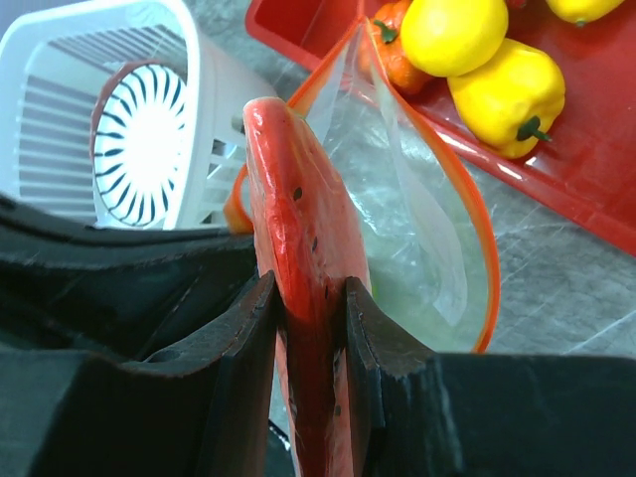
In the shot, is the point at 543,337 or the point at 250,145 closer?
the point at 250,145

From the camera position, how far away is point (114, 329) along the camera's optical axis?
0.524 ft

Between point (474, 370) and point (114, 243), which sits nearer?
point (474, 370)

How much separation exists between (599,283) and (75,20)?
574 millimetres

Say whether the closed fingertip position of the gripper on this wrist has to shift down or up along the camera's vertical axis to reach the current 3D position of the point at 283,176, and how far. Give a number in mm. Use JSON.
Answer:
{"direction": "up", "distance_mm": 35}

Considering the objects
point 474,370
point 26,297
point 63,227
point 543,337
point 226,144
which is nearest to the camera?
point 474,370

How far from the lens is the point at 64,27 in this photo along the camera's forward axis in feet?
1.465

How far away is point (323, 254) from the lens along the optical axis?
0.396 ft

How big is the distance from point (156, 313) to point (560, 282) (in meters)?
0.308

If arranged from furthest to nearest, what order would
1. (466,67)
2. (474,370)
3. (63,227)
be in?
(466,67)
(63,227)
(474,370)

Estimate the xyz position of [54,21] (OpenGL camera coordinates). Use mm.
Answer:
(-307, 243, -437)

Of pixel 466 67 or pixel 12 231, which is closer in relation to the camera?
pixel 12 231

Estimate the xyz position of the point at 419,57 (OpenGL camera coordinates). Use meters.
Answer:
(0.069, 0.132, -0.285)

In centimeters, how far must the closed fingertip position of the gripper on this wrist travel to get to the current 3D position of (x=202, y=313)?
6.2

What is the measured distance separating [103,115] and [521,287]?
55.0 centimetres

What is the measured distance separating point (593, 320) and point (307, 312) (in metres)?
0.297

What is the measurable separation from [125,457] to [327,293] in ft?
0.270

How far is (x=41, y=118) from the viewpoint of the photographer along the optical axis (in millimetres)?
552

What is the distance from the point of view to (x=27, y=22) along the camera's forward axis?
456 millimetres

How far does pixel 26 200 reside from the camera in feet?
1.790

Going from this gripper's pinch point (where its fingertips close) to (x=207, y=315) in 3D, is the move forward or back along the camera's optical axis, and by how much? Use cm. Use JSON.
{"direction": "forward", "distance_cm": 3.2}

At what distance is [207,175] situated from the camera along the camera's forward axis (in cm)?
34.3

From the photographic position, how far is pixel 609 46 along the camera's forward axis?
30.1 cm

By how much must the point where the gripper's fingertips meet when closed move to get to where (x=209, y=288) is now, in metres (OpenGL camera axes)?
(-0.048, -0.005, -0.028)

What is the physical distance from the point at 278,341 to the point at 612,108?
1.059ft

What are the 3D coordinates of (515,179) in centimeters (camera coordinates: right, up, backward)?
(13.1, 4.0, -26.9)

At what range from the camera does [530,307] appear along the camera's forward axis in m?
0.332
